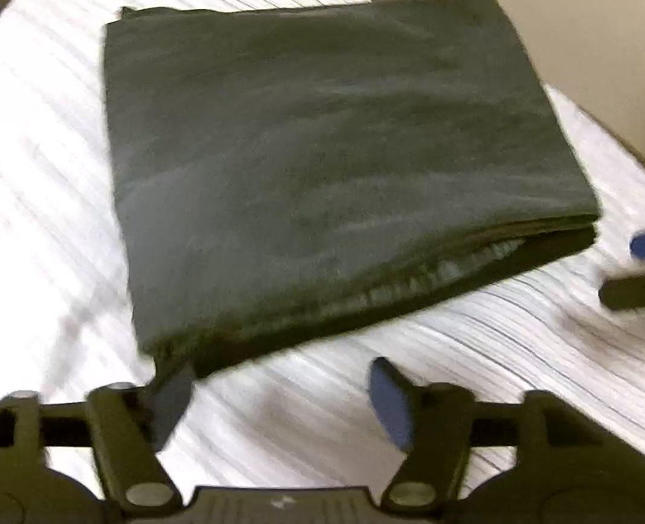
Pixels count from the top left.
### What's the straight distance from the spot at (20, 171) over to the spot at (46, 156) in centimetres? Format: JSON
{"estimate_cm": 2.5}

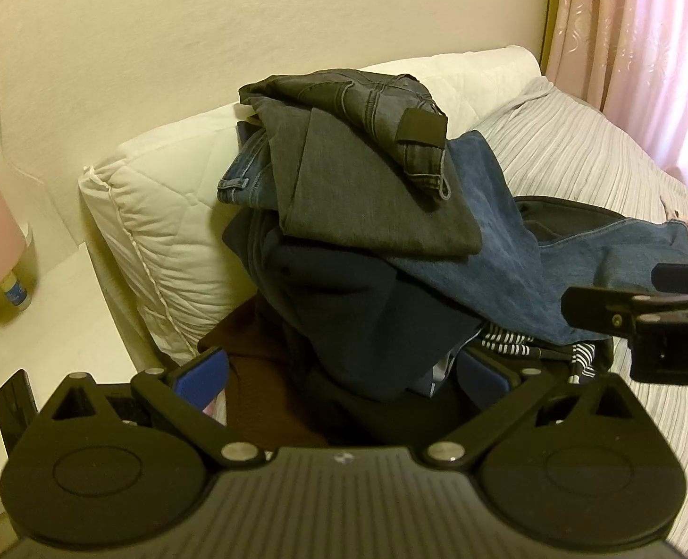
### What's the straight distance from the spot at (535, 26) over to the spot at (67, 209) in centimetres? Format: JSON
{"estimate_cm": 175.8}

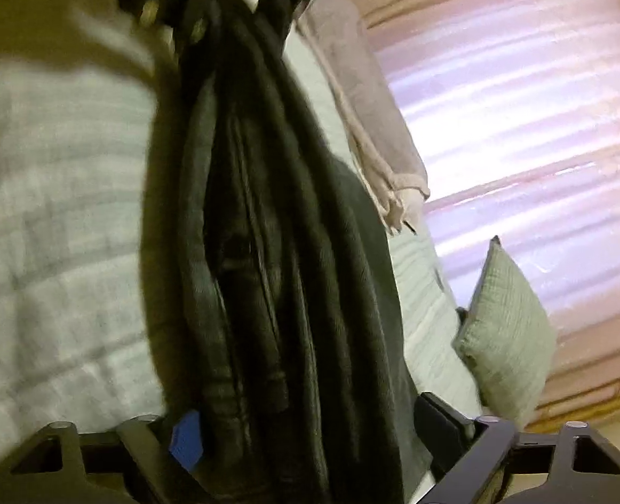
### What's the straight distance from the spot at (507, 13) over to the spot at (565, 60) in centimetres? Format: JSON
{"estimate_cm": 33.7}

